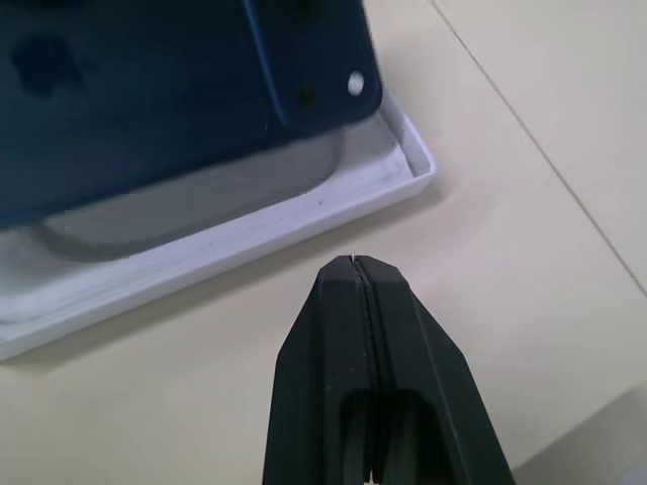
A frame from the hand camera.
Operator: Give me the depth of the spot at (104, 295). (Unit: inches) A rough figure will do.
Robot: 6 in
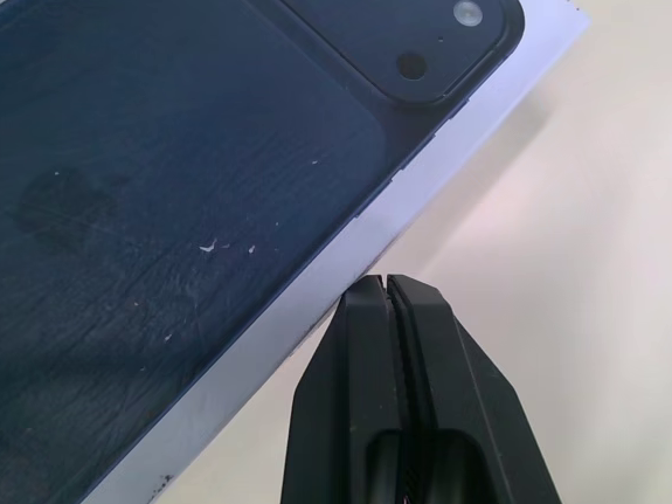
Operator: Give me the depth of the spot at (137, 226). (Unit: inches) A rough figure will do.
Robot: 4 in
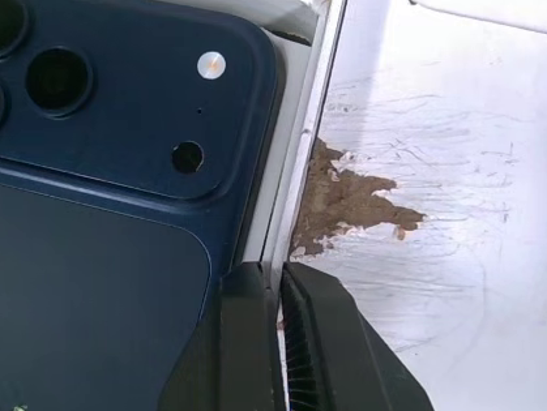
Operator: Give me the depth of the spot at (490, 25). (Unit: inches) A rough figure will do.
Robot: 5 in
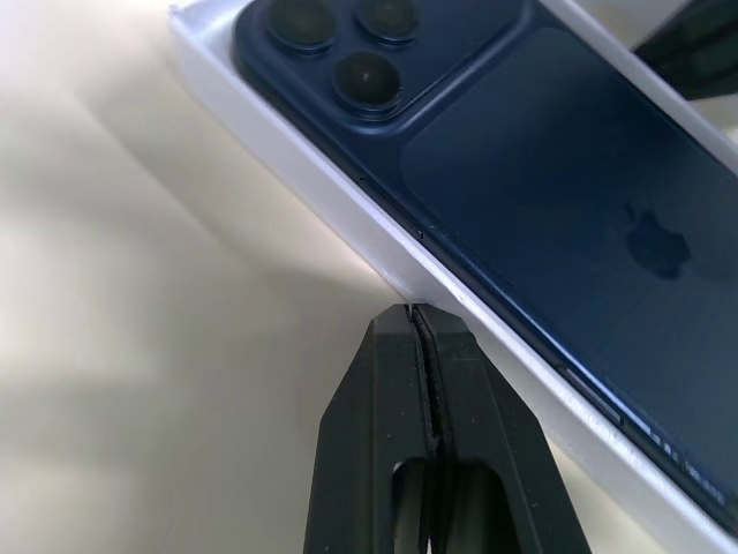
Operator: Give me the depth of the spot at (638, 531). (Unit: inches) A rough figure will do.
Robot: 4 in
